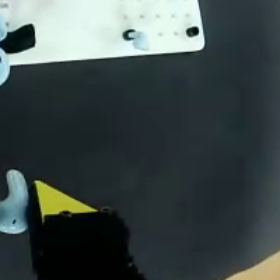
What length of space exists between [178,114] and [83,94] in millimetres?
113

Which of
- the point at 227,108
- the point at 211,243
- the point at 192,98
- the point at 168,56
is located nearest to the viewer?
the point at 168,56

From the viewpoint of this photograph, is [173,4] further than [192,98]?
No

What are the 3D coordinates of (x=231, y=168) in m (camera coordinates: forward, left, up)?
(0.386, -0.126, -0.042)

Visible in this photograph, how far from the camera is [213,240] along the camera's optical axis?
0.40 metres

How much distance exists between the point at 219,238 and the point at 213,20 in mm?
286

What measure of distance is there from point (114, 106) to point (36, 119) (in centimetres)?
8.0

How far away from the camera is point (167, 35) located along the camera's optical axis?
0.31 m

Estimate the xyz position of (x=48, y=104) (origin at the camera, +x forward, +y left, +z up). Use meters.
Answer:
(0.278, 0.089, 0.035)

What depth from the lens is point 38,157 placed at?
284 mm

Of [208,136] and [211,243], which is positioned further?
[211,243]

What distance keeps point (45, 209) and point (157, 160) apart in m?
0.25

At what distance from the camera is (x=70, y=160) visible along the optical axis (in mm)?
298

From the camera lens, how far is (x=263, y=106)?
395 millimetres

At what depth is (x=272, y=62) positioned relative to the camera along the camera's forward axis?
0.39 m

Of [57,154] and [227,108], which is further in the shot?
[227,108]

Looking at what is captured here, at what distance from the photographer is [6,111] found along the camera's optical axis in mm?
263

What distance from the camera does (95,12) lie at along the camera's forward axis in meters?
0.28

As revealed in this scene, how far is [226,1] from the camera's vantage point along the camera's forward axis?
1.134 ft

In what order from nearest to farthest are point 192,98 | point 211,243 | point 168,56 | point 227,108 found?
point 168,56, point 192,98, point 227,108, point 211,243

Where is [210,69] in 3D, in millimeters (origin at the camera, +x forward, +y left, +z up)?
(347, -89, 78)

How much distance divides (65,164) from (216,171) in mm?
194
